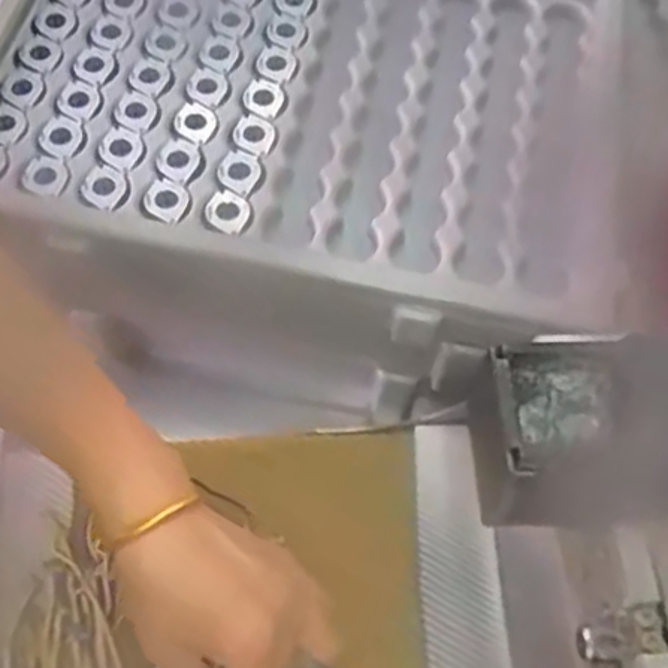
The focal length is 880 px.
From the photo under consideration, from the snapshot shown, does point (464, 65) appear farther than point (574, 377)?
Yes

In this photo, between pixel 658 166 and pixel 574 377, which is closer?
pixel 574 377

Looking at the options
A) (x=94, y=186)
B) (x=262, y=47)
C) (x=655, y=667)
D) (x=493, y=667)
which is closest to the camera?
(x=655, y=667)

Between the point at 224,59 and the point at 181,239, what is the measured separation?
147 millimetres

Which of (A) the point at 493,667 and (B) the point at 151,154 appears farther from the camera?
(B) the point at 151,154

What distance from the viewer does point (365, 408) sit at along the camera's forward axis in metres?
0.583

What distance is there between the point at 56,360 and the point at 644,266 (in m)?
0.367

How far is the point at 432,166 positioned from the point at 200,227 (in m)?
0.143

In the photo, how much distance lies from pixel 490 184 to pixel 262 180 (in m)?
0.134

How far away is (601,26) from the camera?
0.590m

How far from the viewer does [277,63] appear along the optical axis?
553mm

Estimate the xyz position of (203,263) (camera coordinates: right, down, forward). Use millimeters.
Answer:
(-70, -38, 469)

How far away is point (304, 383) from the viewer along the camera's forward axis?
1.824 feet

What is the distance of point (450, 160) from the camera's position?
522 millimetres

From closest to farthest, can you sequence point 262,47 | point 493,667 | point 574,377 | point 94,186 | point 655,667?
point 655,667 < point 574,377 < point 493,667 < point 94,186 < point 262,47

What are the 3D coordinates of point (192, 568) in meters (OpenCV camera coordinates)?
(-0.060, 0.100, 0.371)

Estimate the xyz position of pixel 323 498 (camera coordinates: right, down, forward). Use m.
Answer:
(-0.006, 0.091, 0.485)

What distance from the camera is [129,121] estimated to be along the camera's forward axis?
1.700ft

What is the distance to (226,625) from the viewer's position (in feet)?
1.185

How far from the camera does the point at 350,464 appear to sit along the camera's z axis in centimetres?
48.9

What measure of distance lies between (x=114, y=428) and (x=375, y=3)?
34.5 cm

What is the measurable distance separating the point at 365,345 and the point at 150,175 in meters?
0.158

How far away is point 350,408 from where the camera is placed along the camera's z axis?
0.588m
